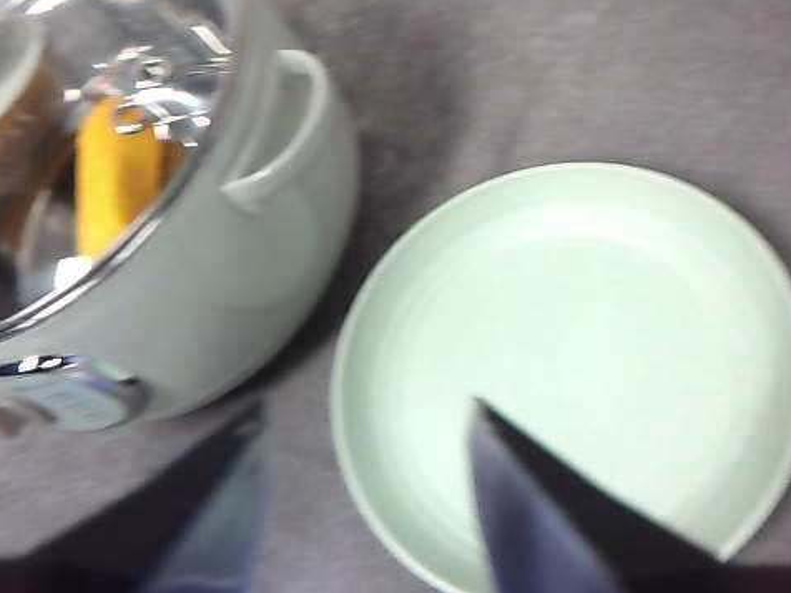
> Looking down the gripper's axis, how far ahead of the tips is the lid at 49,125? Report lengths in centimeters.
The lid at 49,125 is 32.2 centimeters ahead.
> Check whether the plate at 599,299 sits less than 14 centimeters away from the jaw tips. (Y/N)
N
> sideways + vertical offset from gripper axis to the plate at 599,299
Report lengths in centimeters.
You'd move 10.6 centimeters to the right and 6.4 centimeters down.
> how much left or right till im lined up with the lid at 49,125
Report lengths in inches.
It comes to 7.3 inches to the left.
